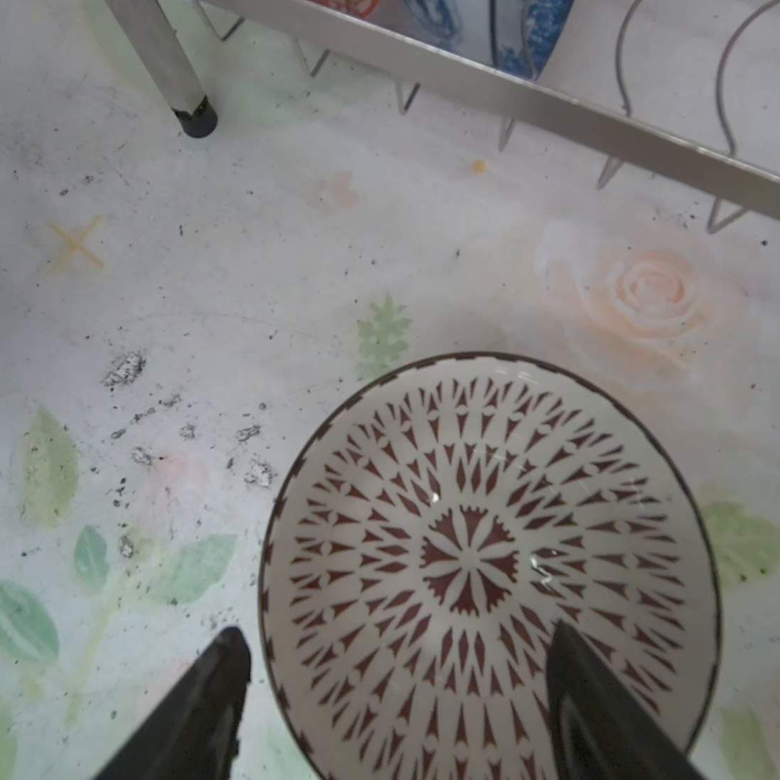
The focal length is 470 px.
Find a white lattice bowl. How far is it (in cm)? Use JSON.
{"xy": [487, 507], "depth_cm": 16.6}
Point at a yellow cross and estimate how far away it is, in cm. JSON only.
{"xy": [72, 239], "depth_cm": 20.7}
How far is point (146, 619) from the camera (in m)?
0.176
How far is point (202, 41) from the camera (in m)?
0.224
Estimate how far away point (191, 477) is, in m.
0.185
